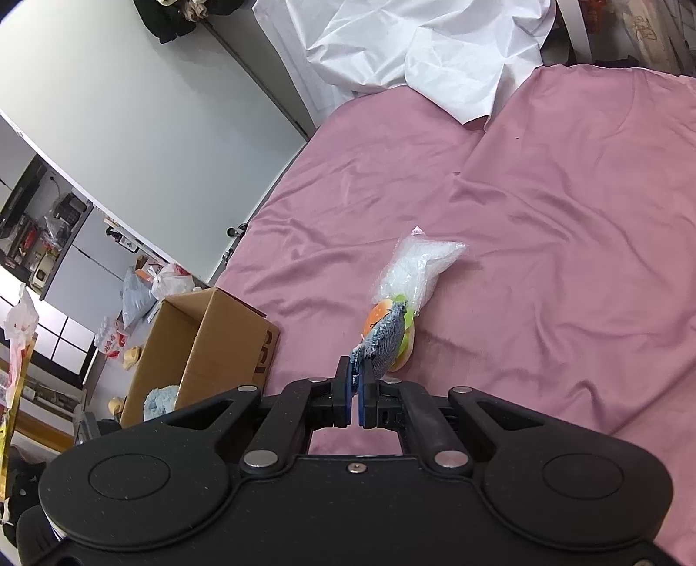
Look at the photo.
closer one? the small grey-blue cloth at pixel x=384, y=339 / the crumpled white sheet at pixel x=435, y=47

the small grey-blue cloth

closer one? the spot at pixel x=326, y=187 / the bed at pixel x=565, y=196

the bed at pixel x=565, y=196

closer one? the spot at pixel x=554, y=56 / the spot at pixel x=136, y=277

the spot at pixel x=554, y=56

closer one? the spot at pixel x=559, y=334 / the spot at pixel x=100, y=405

the spot at pixel x=559, y=334

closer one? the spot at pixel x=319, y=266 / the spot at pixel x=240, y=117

the spot at pixel x=319, y=266

